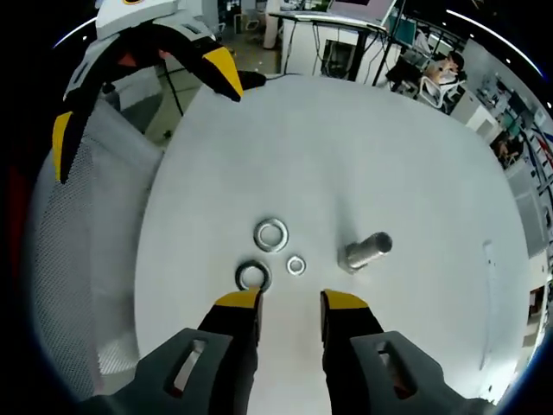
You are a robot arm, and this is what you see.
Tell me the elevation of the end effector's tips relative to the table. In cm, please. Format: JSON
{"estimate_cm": 4.3}
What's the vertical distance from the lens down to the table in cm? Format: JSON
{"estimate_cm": 18.2}
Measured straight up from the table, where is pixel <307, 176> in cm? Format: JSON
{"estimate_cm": 0.0}
